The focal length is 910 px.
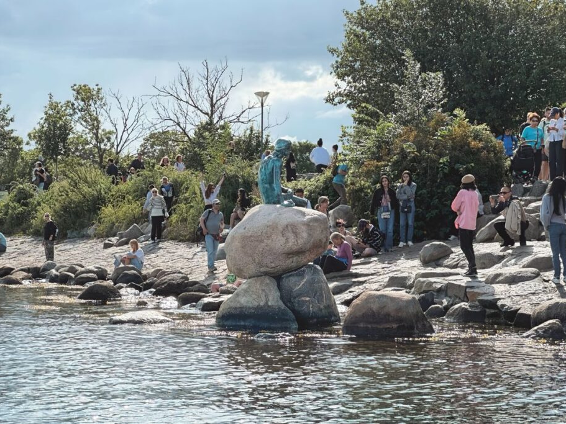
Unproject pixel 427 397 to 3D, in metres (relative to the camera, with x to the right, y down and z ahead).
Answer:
(1.51, 1.93, 9.44)

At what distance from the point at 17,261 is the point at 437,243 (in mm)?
17679

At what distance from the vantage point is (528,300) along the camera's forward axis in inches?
590

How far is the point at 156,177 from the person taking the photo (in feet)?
110

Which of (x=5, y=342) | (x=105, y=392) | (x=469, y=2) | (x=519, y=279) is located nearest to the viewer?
(x=105, y=392)

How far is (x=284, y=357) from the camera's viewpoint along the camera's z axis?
466 inches

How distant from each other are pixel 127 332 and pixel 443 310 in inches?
214

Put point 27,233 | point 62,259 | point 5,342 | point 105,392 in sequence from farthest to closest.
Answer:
point 27,233
point 62,259
point 5,342
point 105,392

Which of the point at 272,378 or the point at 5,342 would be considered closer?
the point at 272,378

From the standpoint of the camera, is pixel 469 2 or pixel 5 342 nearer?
pixel 5 342

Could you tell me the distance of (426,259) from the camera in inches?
749

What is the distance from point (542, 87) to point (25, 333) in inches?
1322

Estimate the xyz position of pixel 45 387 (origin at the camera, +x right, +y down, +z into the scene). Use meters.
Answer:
(-2.65, 1.96, 10.08)

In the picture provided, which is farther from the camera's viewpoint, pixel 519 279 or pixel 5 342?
pixel 519 279

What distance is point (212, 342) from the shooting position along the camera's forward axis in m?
13.2

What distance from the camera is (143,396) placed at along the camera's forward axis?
31.5 feet

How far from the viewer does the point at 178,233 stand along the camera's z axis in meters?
28.6

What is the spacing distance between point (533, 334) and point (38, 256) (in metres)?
22.2

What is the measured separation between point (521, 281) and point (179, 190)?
18.1 m

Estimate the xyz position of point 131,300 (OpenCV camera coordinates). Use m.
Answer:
(-3.34, 1.95, 19.95)

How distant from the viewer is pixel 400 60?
148 feet

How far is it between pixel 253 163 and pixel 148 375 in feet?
72.4

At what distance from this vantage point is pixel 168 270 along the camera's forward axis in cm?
2389
